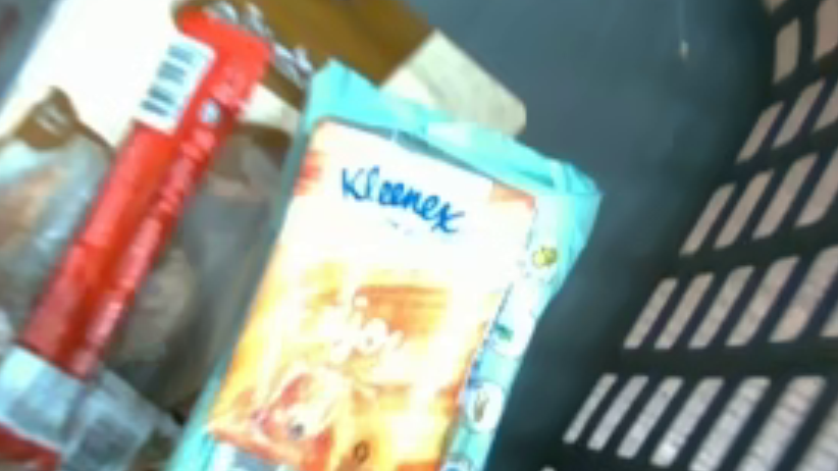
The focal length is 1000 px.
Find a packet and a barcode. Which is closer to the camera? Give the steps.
Packet: at (435, 221), depth ≈ 21.6 cm
Barcode: at (191, 53), depth ≈ 32.5 cm
Depths: 21.6 < 32.5
Closer: packet
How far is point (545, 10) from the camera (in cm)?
35.1
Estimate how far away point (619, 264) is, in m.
0.344
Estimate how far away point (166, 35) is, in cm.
33.8
